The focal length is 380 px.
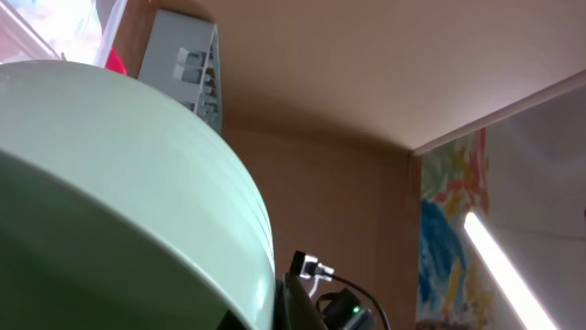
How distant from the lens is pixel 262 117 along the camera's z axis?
1060 millimetres

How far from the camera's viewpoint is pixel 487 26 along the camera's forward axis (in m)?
0.59

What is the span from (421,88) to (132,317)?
779mm

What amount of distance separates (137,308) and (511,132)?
11.797 feet

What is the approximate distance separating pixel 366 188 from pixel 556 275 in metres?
2.27

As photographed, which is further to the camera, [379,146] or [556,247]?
[556,247]

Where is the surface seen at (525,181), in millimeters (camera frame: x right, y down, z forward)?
(1809, 131, 3022)

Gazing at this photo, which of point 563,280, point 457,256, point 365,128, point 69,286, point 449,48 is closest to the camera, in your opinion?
point 69,286

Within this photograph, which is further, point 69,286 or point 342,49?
point 342,49

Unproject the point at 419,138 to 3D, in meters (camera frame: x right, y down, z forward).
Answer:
(0.351, -0.074, 1.073)

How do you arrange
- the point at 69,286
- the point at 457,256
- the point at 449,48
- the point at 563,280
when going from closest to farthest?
the point at 69,286
the point at 449,48
the point at 563,280
the point at 457,256

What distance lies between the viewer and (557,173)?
2.85 m

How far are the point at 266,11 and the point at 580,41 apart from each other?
19.65 inches

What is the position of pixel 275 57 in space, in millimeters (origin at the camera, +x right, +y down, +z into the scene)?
(-36, -214, 753)

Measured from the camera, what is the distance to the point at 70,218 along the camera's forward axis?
0.12m

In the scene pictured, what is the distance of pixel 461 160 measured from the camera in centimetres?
326.0

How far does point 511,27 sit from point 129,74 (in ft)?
1.92

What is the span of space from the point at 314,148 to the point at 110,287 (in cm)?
112.3

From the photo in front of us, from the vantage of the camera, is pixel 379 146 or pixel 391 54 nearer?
pixel 391 54

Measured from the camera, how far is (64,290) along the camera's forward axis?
13.0 cm

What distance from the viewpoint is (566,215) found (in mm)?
2753

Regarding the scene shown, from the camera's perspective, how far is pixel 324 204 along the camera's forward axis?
121.7 cm

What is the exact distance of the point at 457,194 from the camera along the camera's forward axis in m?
3.22
